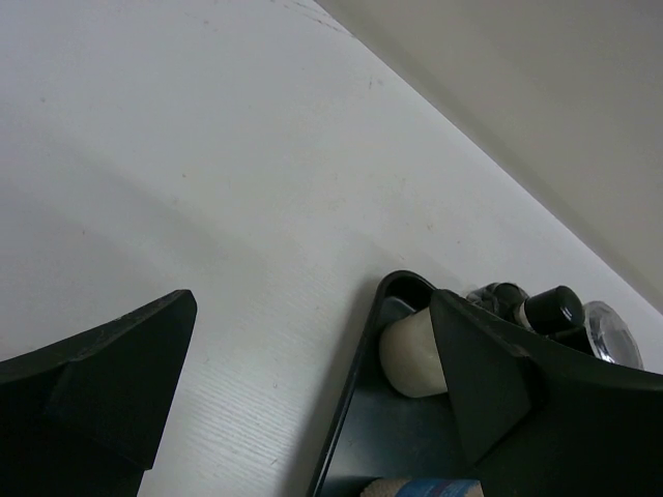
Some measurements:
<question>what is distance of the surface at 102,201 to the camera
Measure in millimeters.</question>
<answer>I'd estimate 256 mm.</answer>
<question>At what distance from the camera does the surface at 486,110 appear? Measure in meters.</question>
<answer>I'd estimate 0.564 m.</answer>
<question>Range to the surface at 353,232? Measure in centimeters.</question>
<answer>Depth: 36.6 cm.</answer>
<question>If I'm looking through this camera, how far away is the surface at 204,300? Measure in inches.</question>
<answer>10.5 in or so.</answer>
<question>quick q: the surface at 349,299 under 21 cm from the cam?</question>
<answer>Nope</answer>
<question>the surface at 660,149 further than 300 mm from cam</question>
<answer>Yep</answer>
